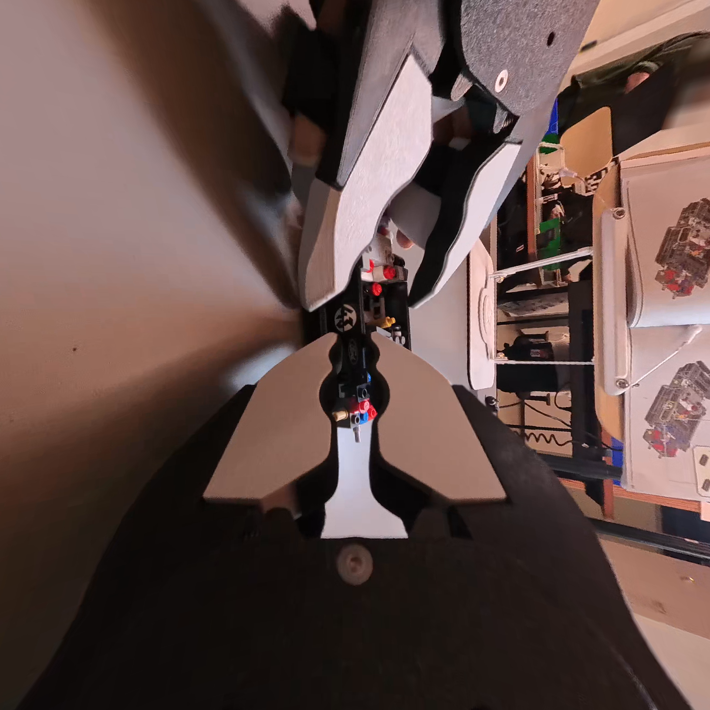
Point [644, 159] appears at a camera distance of 336 mm.
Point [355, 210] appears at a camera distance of 108 mm.
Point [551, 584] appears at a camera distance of 50 mm.
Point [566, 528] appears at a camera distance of 58 mm.
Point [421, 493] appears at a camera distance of 65 mm.
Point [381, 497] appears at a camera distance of 75 mm.
